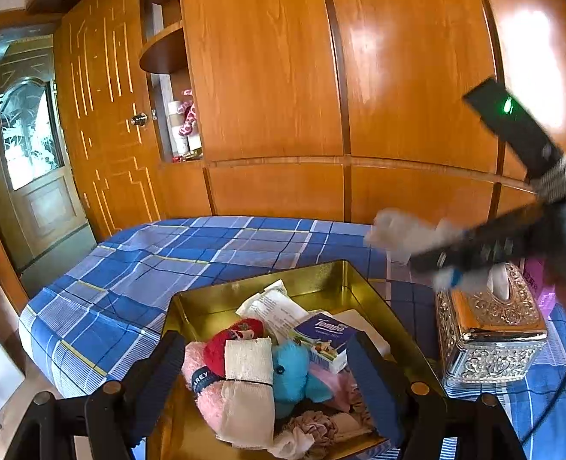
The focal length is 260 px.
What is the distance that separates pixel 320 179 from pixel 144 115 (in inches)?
41.15

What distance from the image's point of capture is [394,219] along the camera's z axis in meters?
0.217

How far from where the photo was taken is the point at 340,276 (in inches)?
16.20

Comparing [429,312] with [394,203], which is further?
[394,203]

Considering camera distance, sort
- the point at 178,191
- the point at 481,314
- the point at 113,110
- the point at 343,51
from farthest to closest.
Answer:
the point at 113,110, the point at 178,191, the point at 343,51, the point at 481,314

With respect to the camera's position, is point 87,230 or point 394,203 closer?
point 394,203

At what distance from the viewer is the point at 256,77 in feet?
1.866

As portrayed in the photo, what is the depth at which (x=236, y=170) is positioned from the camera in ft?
2.298

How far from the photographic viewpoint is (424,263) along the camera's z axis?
0.174 meters

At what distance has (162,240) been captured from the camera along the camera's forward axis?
661 mm

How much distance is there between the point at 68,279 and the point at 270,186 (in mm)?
611

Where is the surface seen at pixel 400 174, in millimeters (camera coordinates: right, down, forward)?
(272, -134, 563)

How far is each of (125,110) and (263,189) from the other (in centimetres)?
106.5

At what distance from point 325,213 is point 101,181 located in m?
1.502

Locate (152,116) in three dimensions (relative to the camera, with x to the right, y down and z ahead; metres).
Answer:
(-0.643, -0.599, 1.132)

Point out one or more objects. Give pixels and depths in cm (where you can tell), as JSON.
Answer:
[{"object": "blue plush toy", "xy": [288, 375], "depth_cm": 22.3}, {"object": "Tempo tissue pack", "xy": [322, 340], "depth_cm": 25.1}, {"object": "pink towel roll", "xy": [205, 385], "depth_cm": 22.2}, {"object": "red plush", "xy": [215, 351], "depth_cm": 25.1}, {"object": "gold metal tray", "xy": [198, 455], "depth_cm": 18.1}, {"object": "ornate silver tissue box", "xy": [489, 332]}]

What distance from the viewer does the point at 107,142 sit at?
125.8 cm

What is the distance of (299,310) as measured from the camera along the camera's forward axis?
0.319m
